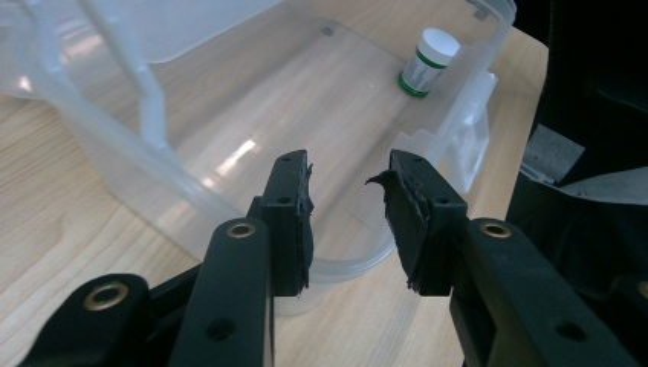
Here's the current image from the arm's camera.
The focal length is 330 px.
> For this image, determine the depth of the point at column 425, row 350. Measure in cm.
21.3 cm
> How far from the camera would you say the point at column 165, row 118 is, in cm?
25.9 cm
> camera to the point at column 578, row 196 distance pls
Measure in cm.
39.0 cm
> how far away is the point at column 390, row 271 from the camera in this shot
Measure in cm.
23.7 cm
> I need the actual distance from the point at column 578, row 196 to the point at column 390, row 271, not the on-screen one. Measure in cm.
30.1 cm
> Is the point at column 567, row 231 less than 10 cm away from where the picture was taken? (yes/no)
No
